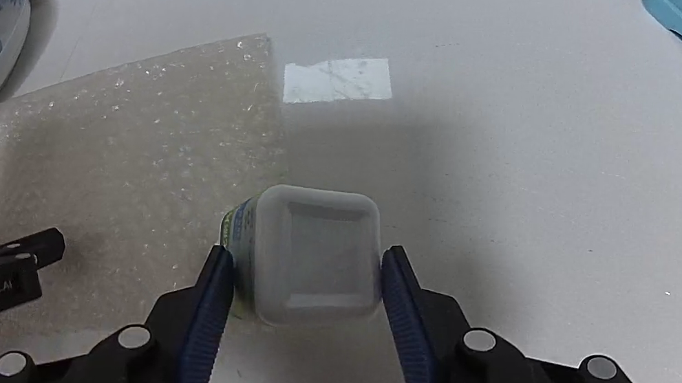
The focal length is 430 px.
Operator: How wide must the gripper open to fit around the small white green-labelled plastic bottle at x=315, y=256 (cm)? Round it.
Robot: My estimate is 4 centimetres.
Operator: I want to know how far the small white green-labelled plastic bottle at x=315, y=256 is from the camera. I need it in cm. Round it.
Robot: It's roughly 10 centimetres from the lens.
